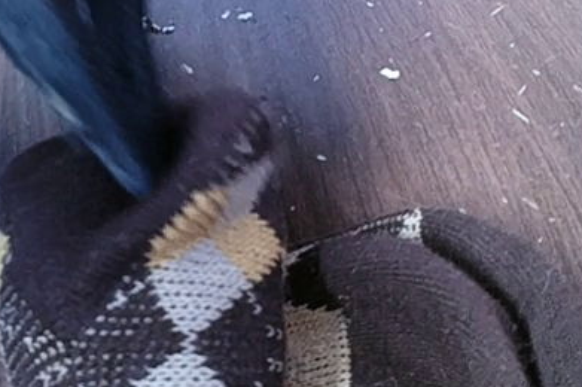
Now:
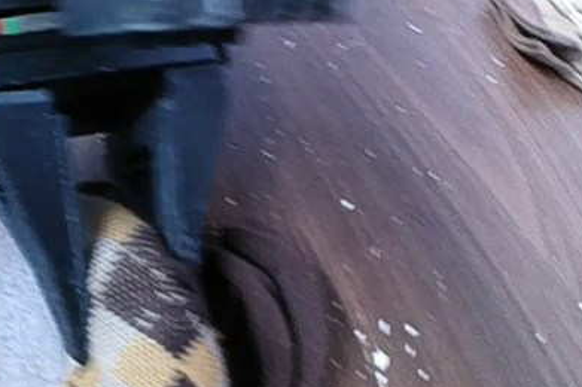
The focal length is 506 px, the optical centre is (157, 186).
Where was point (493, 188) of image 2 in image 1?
out of view
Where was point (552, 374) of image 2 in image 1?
out of view
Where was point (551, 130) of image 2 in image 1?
out of view
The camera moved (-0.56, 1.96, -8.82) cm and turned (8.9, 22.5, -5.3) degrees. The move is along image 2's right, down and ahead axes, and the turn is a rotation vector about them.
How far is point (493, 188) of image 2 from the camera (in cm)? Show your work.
In image 1: out of view, so can't triangulate
Depth ≈ 17.8 cm
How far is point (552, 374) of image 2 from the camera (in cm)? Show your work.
In image 1: out of view, so can't triangulate
Depth ≈ 13.5 cm
